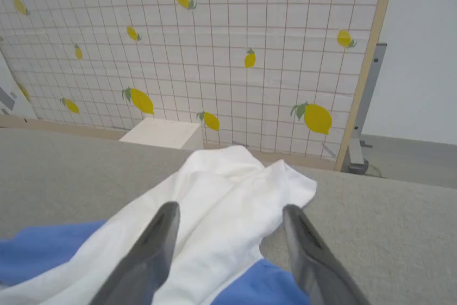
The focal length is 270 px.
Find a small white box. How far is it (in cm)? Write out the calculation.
Pixel: (158, 132)
Endpoints: (132, 129), (201, 137)
Size in pixels = sqrt((201 - 132)**2 + (137 - 129)**2) = 69 px
Real size ~ 24.5 cm
Depth = focal length * real size / size in pixels = 270 * 24.5 / 69 = 95.9 cm
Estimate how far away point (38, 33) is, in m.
0.914
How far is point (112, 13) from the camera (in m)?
0.788
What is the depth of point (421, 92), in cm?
81.4
